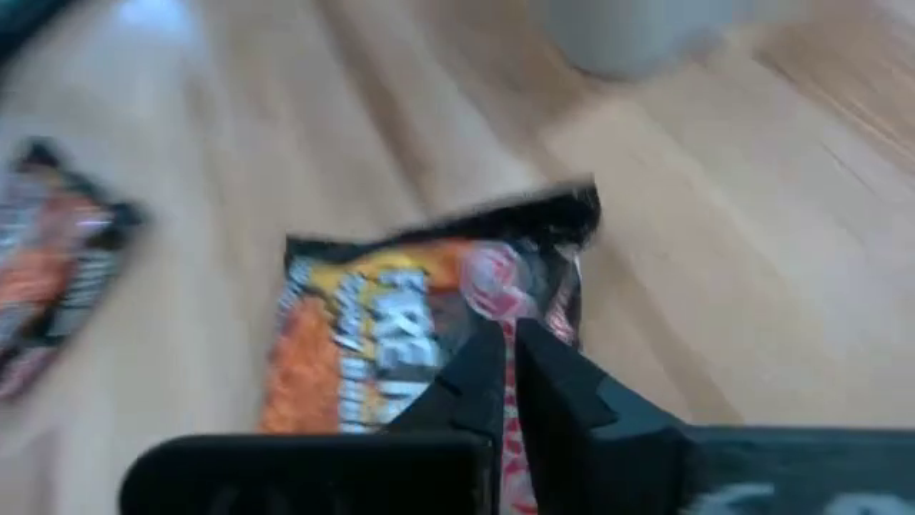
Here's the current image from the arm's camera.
[request] how far forward must the claw go to be level with the packet at [67, 229]
(A) 0.074 m
(B) 0.040 m
(C) 0.136 m
[reply] (C)
[request] Operator question: is the packet at [67, 229] on the right of the gripper?
(A) Yes
(B) No
[reply] (B)
